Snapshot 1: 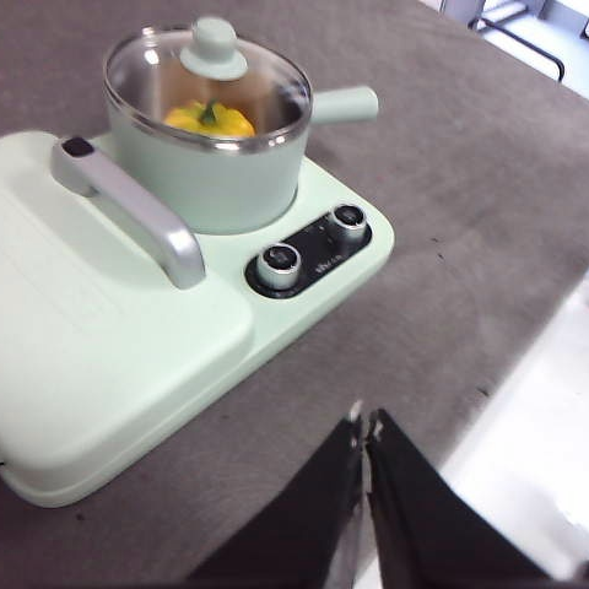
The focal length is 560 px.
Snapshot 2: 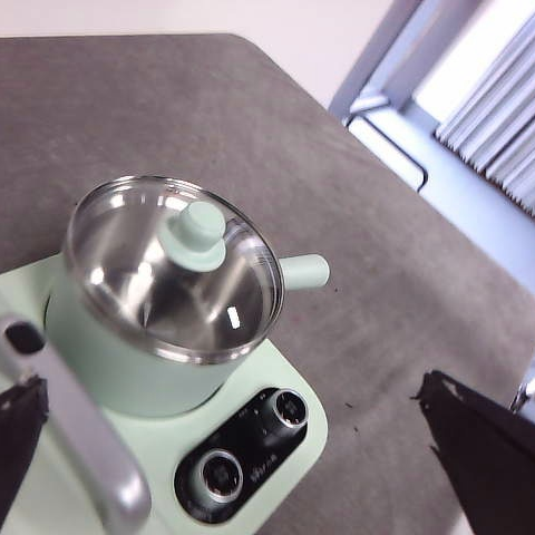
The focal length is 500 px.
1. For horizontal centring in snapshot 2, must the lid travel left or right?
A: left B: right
B
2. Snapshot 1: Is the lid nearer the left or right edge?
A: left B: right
A
